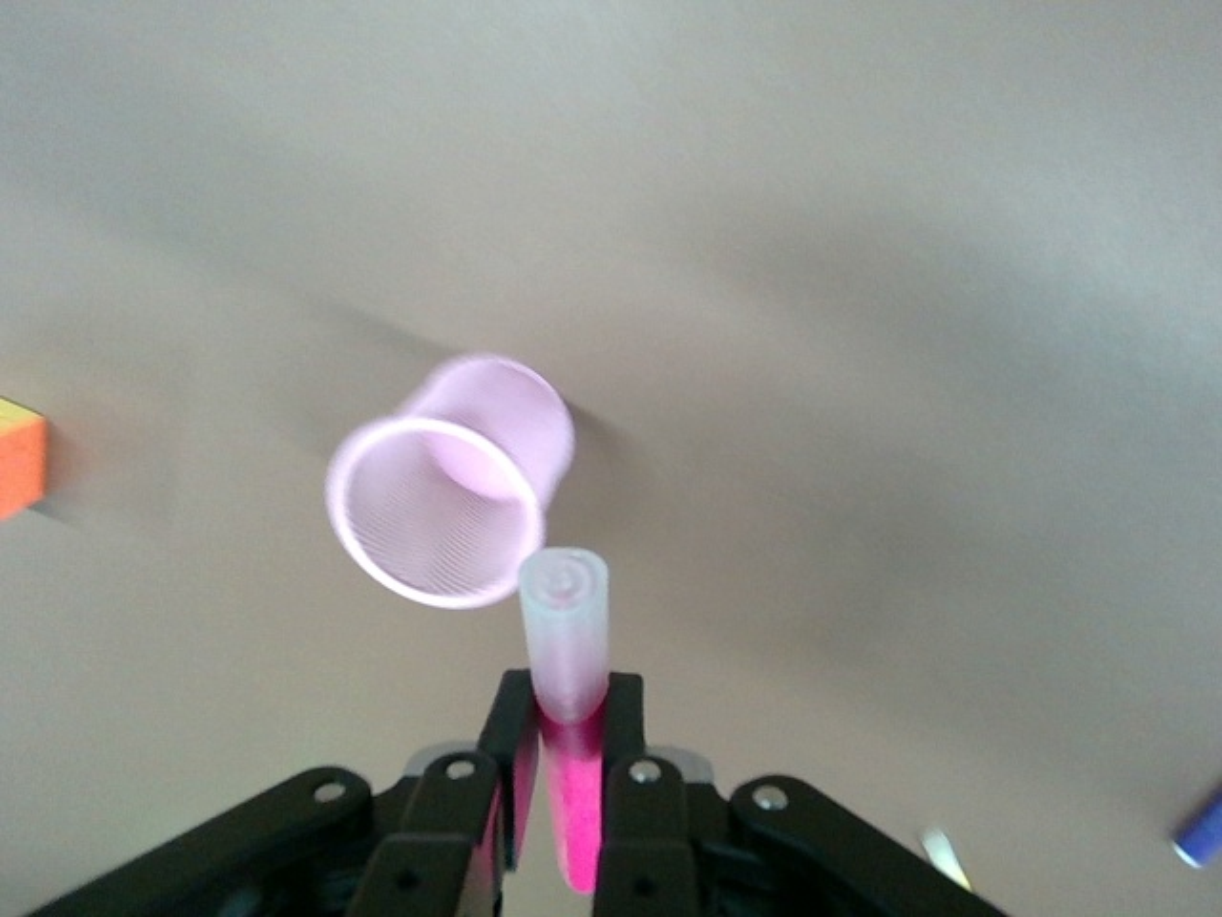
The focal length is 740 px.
Which direction word would mislead someone about where the colourful puzzle cube seen at (23,428) is relative to the pink cup, right or left?
Answer:
Right.
Suppose a toss meant for the colourful puzzle cube seen at (23,428) hit the pink cup instead. Did it go wide to the left or right of the target, as seen by the camera?
Answer:
Right.
